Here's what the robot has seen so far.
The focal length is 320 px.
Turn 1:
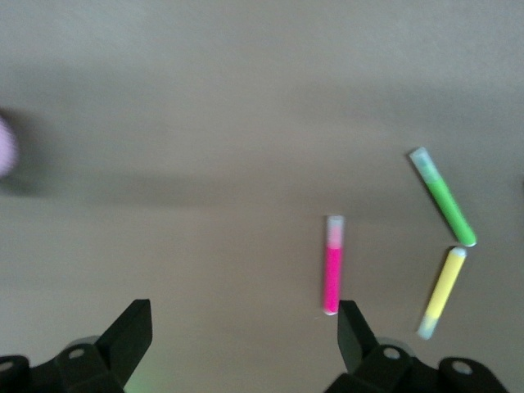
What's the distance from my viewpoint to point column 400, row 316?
0.404 meters
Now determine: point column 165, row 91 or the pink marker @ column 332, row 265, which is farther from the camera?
the pink marker @ column 332, row 265
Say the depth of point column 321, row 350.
0.429 meters
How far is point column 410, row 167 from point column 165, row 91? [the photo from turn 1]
0.252 meters
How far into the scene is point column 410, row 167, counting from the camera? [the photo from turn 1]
0.323 meters
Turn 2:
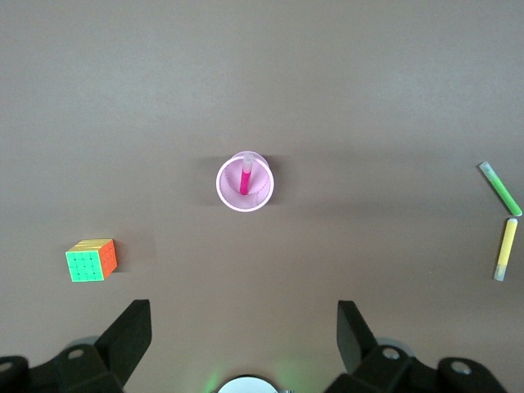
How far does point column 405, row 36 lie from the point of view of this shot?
0.538 meters
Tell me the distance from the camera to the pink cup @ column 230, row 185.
0.590 meters
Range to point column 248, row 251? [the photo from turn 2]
0.634 meters
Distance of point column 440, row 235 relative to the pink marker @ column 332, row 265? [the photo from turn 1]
0.126 meters
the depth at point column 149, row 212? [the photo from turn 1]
0.346 meters
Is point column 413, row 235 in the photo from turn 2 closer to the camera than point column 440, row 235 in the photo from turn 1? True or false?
false
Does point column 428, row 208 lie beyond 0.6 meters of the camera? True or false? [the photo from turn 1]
false
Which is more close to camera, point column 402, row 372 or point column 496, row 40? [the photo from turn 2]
point column 402, row 372
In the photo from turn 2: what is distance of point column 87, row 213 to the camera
0.612 meters
